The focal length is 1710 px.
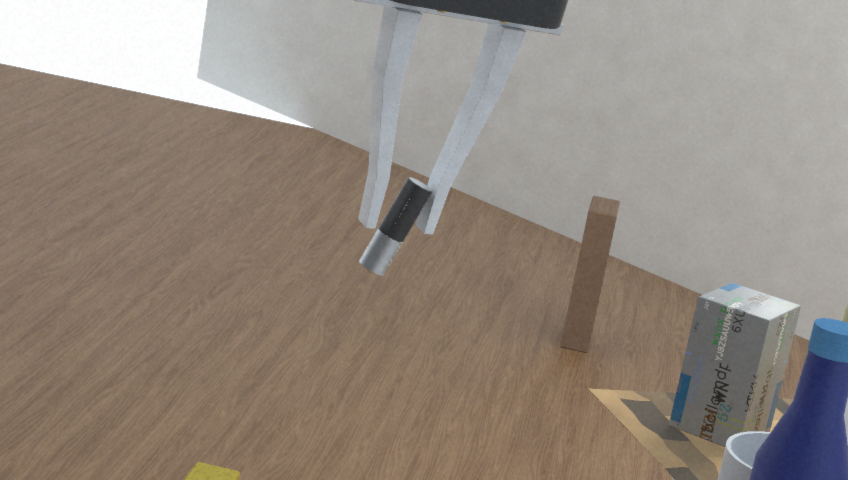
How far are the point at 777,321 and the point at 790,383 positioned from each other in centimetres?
282.7

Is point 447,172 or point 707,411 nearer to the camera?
point 447,172

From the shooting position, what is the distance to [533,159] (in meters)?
5.211

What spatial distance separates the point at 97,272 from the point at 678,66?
175.1 centimetres

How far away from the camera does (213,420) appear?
3.351 metres

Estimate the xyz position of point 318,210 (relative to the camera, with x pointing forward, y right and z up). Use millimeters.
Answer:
(4938, -305, 85)

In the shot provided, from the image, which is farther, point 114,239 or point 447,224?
point 447,224

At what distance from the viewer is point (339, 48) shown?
19.062 feet

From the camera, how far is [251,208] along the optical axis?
4.836m

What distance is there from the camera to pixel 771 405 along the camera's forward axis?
58.55 inches

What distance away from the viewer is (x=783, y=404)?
1584 millimetres

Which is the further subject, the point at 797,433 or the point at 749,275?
the point at 749,275

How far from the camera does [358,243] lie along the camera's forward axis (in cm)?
468.8

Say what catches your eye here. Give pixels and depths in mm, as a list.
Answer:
- box (733, 363): 1437 mm

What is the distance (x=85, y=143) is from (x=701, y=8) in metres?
1.896

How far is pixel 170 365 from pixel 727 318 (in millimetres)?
2302

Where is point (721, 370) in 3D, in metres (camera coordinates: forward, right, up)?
(1.444, 0.252, -0.110)

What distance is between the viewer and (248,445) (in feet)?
10.712
